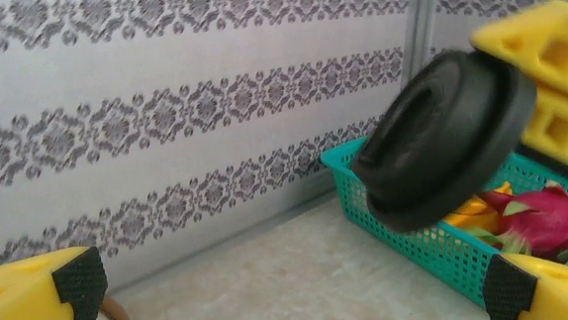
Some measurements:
> The lid near (444, 140) relative to the end effector axis, up/down, as seen from the wrist camera?
up: 9mm
> How should I move, left or right, to get my gripper in line with the lid near (444, 140)?
right
> How far in front of the tool tip does the lid near (444, 140) sit along the approach axis, ignoring sideways offset?
50mm
